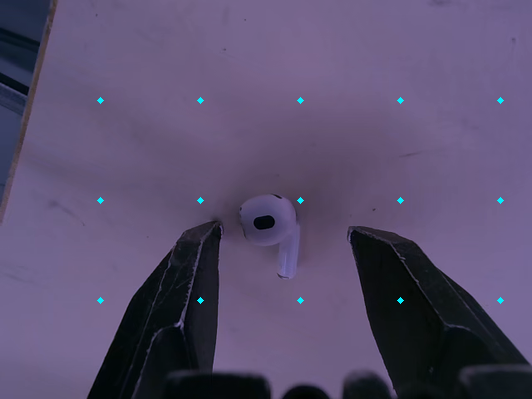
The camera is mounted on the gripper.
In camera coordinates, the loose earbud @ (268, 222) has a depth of 9.8 cm.
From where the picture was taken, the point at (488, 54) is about 8.9 cm away.
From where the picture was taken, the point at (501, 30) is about 8.7 cm away.
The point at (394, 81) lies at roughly 9.0 cm from the camera.
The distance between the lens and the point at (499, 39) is 8.8 cm.
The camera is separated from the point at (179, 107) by 9.0 cm.
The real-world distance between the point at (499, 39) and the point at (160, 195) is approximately 10.6 cm.
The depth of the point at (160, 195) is 9.9 cm.
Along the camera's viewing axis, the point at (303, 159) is 9.6 cm out.
